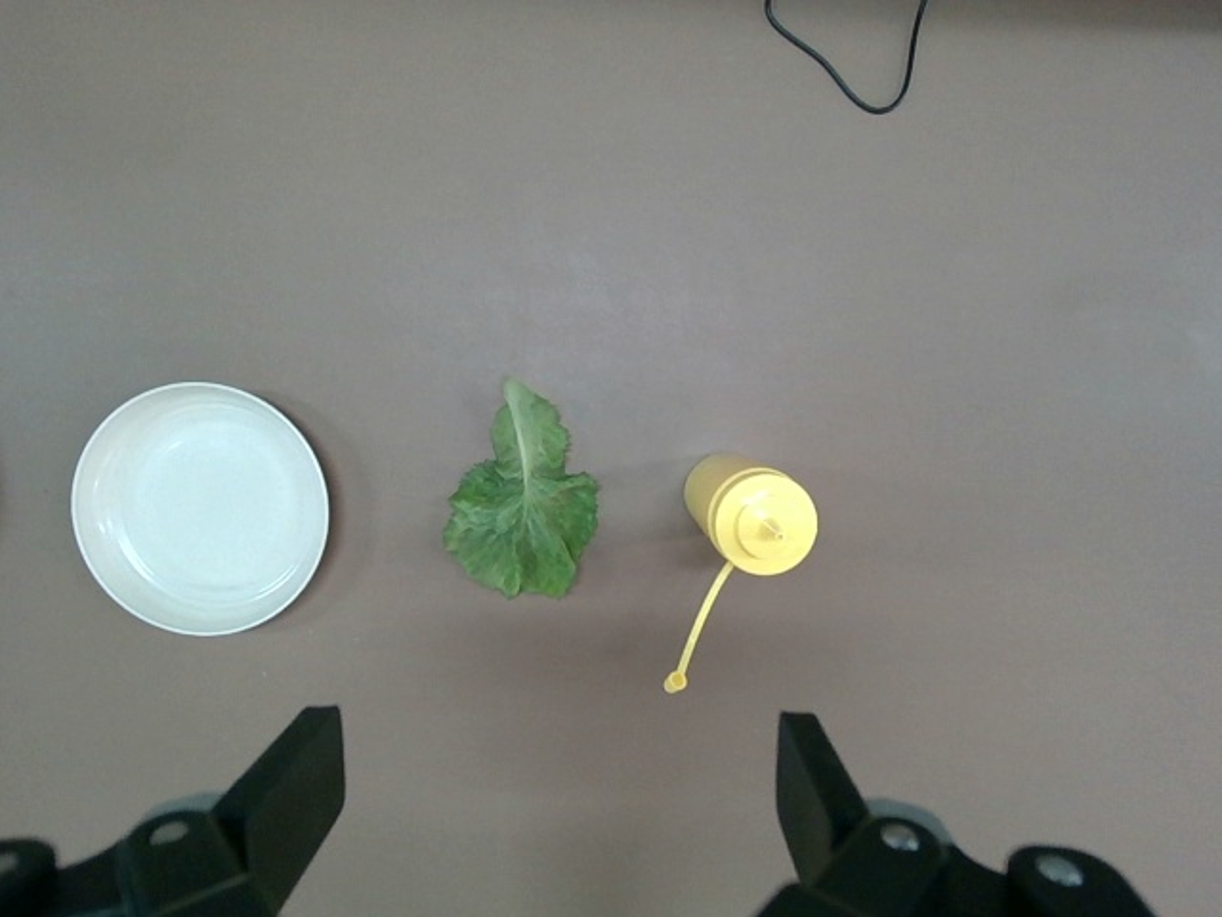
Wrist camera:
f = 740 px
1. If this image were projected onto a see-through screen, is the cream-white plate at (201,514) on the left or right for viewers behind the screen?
right
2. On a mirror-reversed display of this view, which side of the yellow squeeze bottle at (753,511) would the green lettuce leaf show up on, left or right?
right
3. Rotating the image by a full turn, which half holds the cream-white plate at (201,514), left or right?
left
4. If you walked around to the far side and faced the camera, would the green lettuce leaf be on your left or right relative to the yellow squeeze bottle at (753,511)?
right
